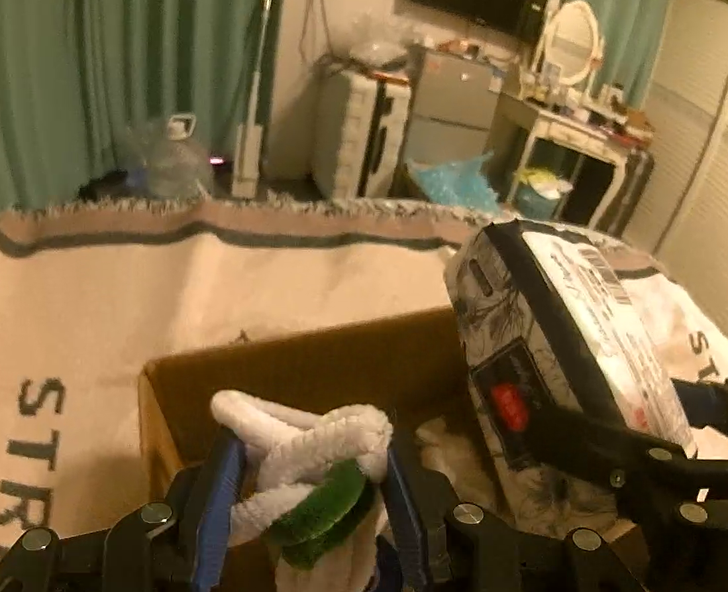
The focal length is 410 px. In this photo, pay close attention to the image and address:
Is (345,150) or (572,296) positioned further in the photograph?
(345,150)

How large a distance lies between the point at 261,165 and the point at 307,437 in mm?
2009

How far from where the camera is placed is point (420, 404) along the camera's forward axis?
10.72 inches

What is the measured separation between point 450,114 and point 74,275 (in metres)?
1.628

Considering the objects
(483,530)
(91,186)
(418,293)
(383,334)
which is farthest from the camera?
(91,186)

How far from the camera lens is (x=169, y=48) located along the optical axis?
4.780ft

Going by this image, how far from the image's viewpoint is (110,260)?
307 millimetres

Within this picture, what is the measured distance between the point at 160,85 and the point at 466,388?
1924 millimetres

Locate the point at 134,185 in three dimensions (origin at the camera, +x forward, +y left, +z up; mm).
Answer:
(1513, 962, 497)

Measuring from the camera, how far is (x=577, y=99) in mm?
1838

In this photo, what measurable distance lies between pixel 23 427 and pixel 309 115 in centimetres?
189.6

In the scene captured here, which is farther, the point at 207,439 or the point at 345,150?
the point at 345,150

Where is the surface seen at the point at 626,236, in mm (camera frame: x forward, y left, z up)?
(2278, -1741, 424)

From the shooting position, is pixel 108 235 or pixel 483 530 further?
pixel 108 235

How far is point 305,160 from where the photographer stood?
1968mm

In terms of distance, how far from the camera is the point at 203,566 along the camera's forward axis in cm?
5.8

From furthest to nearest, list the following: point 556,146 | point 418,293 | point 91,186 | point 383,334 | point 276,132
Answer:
point 556,146 > point 276,132 > point 91,186 > point 418,293 > point 383,334

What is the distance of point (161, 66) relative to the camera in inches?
58.72

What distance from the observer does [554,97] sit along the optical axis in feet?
5.736

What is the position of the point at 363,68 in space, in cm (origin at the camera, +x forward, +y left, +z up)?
(147.0, -2.5, 91.6)

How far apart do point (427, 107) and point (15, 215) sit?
1.545m

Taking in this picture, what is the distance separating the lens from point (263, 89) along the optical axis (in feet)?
5.552

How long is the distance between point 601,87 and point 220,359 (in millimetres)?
2645
